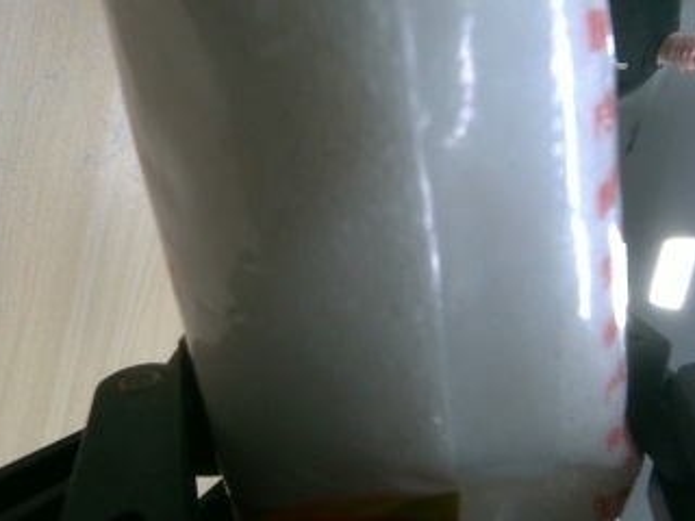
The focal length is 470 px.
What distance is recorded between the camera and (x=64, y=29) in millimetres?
186

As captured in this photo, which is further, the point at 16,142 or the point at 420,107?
the point at 16,142

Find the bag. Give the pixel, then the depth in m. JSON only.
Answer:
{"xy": [407, 250], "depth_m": 0.057}

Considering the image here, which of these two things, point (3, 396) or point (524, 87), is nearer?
point (524, 87)

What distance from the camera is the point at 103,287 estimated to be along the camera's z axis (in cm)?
24.2

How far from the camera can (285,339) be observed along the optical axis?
61 mm

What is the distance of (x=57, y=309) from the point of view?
21.8 cm

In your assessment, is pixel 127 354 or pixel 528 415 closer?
pixel 528 415

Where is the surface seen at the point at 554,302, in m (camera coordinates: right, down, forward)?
(0.027, 0.006, 0.061)

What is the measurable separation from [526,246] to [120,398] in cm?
6.1

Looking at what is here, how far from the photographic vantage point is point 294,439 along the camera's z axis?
0.065 metres

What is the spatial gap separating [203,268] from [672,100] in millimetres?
2616

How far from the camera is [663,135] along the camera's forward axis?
2.088 m

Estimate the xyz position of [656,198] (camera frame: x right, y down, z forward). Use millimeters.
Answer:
(1379, -276, 2067)

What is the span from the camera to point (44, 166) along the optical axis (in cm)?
19.3

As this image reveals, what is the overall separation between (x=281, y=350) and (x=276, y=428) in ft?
0.040

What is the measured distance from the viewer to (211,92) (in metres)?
0.054

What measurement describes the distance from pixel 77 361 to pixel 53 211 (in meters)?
0.081
